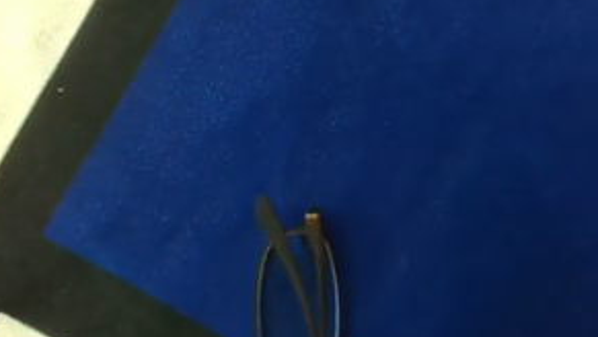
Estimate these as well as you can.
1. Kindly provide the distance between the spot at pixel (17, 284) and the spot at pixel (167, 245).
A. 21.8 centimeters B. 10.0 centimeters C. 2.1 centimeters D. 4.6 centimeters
D. 4.6 centimeters
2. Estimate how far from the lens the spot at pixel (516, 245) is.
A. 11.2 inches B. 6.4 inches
A. 11.2 inches
